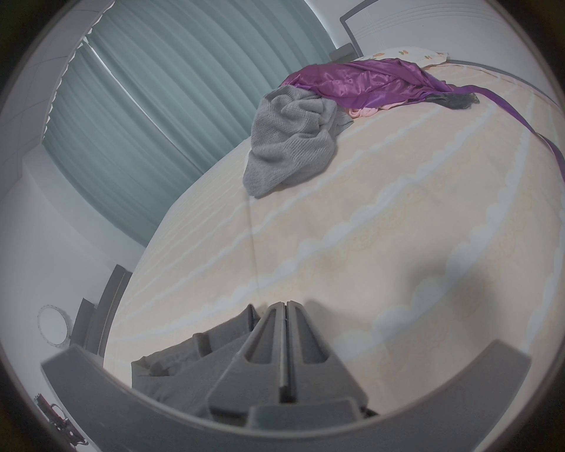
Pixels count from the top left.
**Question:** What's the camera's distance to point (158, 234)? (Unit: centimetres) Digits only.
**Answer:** 74.9

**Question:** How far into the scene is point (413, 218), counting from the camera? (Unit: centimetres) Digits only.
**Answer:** 9.2

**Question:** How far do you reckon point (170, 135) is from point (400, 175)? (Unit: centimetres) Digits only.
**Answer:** 169.4

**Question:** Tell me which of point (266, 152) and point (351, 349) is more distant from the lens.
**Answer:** point (266, 152)

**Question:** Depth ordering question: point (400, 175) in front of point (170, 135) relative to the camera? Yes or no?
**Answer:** yes

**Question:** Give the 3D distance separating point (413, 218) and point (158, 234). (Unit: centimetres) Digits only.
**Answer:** 106.0

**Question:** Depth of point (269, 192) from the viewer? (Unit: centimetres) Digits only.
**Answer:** 23.0

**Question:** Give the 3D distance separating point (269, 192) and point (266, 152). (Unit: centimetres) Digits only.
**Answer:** 6.0

